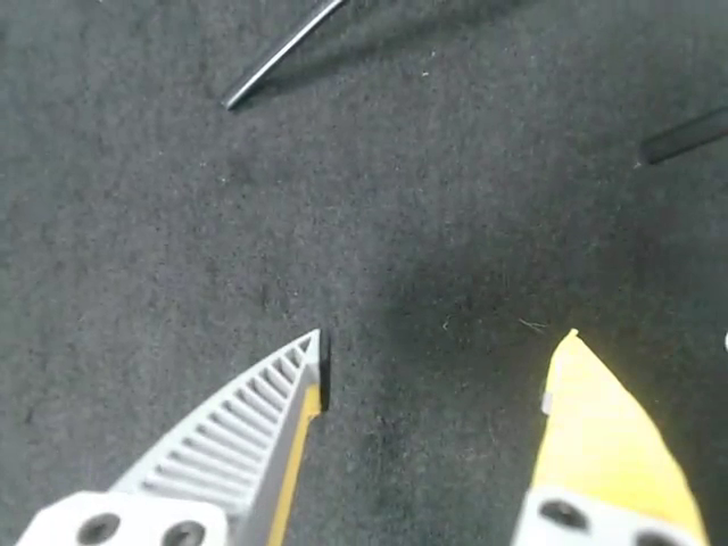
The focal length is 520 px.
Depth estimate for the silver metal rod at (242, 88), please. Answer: 15.4 cm
